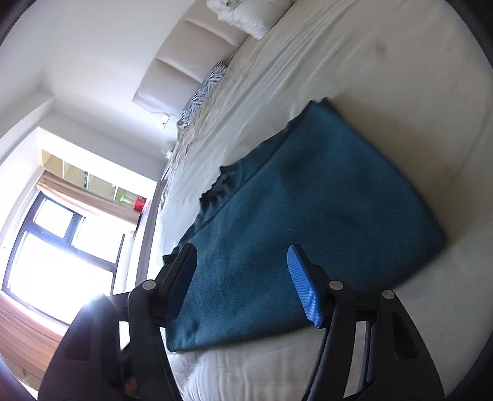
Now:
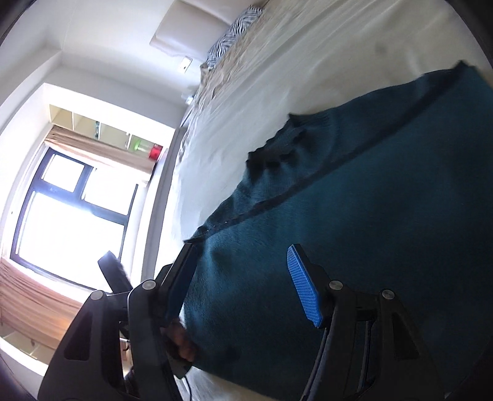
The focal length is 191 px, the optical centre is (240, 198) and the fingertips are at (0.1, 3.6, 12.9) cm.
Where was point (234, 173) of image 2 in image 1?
[195, 209]
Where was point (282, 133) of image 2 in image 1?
[219, 179]
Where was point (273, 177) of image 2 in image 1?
[214, 206]
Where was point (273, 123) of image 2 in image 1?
[215, 173]
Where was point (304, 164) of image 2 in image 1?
[227, 195]
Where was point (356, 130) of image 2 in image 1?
[251, 168]
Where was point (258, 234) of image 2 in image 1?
[201, 245]
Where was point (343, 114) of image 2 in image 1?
[245, 161]
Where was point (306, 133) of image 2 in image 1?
[229, 177]
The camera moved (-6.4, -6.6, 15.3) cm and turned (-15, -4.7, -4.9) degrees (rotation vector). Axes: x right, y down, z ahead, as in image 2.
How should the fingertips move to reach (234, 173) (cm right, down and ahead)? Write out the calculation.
Match in image 1: (195, 209)
Lens distortion: too large to triangulate
Depth by eye: about 35.4 cm
Right of the camera = (x - centre x) * depth / focal length = (234 - 240) * 35.4 / 191 = -1.1 cm
Down from the camera = (y - centre y) * depth / focal length = (173 - 198) * 35.4 / 191 = -4.6 cm
From the fingertips = (right, down, depth) - fingertips = (-1.1, -4.6, 35.4) - (0.1, 3.6, 12.9) = (-1.2, -8.2, 22.5) cm
Would the fingertips close on that exact spot? no
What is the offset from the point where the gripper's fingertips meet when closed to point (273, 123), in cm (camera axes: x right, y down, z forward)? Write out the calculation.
Match in image 1: (215, 173)
Lens distortion: small
Corrected for the turn = (215, 173) rotated by (15, 4.7, 4.9) degrees = (234, 118)
Parallax in x = 234 - 273 = -39 px
Pixels from centre = 234 - 240 = -6 px
Depth = (focal length * move right - pixels from centre * move ahead) / parallax = (191 * (-6.4) - (-6) * 15.3) / (-39) = (-1222.4 - (-91.8)) / (-39) = -1130.6 / (-39) = 29.0 cm
Right of the camera: about 5.3 cm
Down from the camera: about -12.2 cm
From the fingertips = (right, down, depth) - fingertips = (5.3, -12.2, 29.0) - (0.1, 3.6, 12.9) = (5.2, -15.8, 16.1) cm
Would the fingertips close on that exact spot? no
